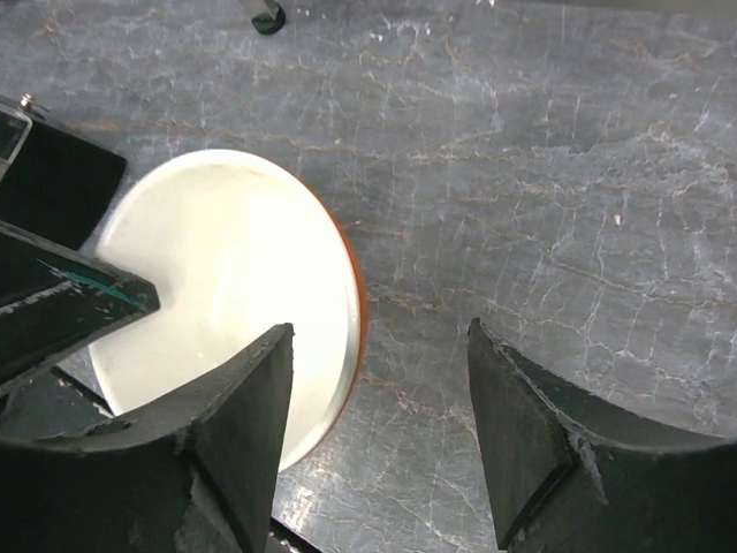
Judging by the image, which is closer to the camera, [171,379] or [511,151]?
[171,379]

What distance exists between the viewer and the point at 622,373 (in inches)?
9.32

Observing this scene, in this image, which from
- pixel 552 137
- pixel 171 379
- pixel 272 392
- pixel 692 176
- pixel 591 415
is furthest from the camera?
pixel 552 137

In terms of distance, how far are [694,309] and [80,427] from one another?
1.188ft

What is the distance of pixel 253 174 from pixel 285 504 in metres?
0.187

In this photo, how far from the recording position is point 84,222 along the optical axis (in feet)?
1.154

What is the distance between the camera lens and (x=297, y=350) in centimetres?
20.0

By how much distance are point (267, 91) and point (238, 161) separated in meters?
0.186

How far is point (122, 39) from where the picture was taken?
0.390 metres

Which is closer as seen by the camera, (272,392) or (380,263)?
(272,392)

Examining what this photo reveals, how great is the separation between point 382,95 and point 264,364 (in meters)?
0.241

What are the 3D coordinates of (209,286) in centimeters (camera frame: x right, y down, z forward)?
(-6.9, 0.4, 21.7)

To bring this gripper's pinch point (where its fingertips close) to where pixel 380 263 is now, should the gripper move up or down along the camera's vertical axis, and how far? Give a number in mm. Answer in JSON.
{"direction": "up", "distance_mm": 25}

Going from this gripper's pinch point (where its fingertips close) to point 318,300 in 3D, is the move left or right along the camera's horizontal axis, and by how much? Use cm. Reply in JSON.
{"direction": "left", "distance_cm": 2.3}

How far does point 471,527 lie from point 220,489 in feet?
0.649

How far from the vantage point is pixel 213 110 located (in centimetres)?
34.8

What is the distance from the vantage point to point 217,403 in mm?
86

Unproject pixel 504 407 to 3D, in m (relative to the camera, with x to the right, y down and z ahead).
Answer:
(0.028, 0.027, 0.102)

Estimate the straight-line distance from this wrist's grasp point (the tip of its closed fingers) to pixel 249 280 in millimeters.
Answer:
86

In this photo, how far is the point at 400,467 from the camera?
25.9cm

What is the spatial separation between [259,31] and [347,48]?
0.069 m

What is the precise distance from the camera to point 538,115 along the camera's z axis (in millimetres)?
278

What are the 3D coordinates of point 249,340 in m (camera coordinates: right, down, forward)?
(-0.051, 0.027, 0.216)

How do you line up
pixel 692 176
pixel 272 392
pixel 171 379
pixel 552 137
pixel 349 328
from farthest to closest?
1. pixel 552 137
2. pixel 692 176
3. pixel 171 379
4. pixel 349 328
5. pixel 272 392

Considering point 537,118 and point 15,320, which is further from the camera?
point 537,118

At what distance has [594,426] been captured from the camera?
0.238 feet

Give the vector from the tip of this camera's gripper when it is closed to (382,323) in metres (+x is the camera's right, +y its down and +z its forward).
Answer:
(0.005, 0.009, 0.129)
